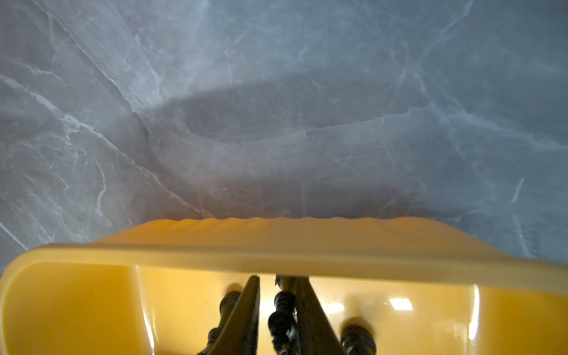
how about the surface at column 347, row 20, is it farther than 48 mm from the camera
Yes.

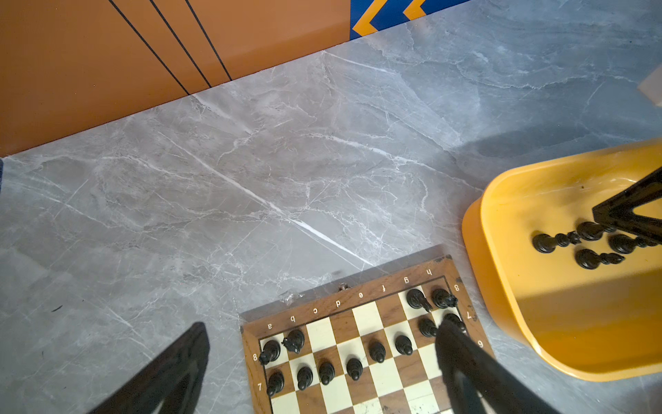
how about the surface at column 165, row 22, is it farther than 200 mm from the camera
Yes.

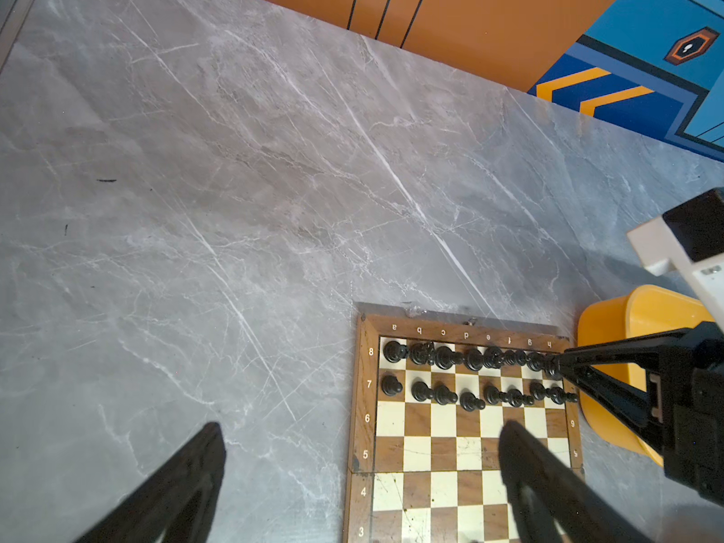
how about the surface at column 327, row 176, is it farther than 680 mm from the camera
No.

